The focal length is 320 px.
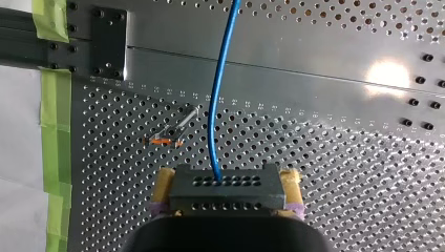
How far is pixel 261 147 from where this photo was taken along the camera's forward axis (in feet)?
1.59

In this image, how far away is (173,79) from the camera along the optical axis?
0.47 meters

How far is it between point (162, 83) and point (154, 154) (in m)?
0.11

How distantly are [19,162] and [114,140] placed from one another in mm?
181

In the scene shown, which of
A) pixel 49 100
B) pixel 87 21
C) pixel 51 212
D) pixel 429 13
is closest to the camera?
pixel 429 13

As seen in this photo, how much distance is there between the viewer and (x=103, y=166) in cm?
52.3

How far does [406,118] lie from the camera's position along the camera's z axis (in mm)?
449

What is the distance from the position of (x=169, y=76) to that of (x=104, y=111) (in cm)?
12.1

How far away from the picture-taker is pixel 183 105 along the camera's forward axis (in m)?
0.48

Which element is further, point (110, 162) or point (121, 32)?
point (110, 162)

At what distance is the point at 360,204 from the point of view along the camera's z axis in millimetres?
491

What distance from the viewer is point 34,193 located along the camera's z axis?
1.816ft

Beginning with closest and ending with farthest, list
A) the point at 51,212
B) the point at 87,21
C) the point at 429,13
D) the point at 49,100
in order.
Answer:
the point at 429,13 → the point at 87,21 → the point at 49,100 → the point at 51,212

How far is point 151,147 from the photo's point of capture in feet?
1.65

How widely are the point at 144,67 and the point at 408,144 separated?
1.318ft

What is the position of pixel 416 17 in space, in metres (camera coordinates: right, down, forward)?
(0.250, -0.153, 0.412)

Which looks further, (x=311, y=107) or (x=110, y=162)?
(x=110, y=162)

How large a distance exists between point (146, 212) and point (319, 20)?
1.317 ft

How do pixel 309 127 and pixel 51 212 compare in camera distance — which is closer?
pixel 309 127

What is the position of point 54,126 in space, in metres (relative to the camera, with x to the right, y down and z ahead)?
(-0.272, -0.013, 0.512)

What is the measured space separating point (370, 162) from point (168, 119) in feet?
1.03

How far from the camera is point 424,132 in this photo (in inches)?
17.76

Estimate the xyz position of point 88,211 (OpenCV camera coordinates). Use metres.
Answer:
(-0.234, 0.133, 0.549)
